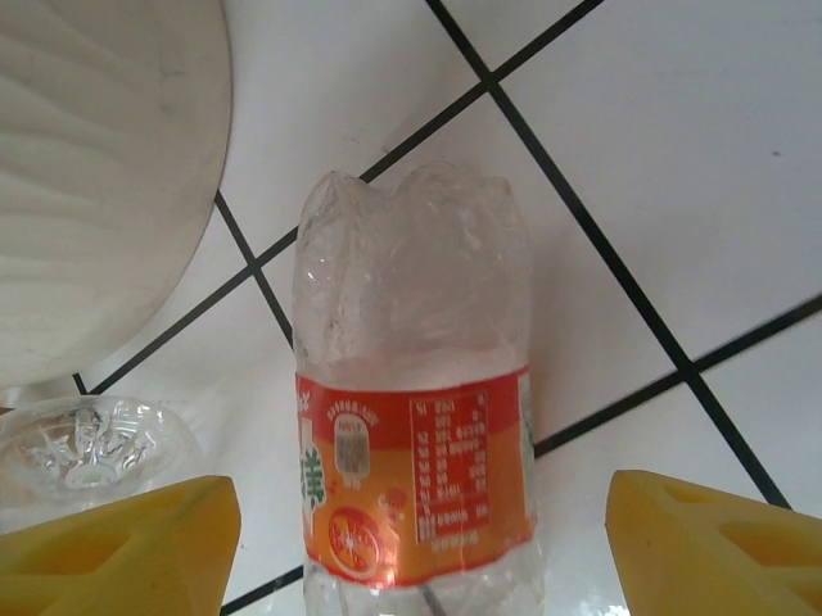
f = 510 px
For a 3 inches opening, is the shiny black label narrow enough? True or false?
No shiny black label visible

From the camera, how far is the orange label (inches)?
4

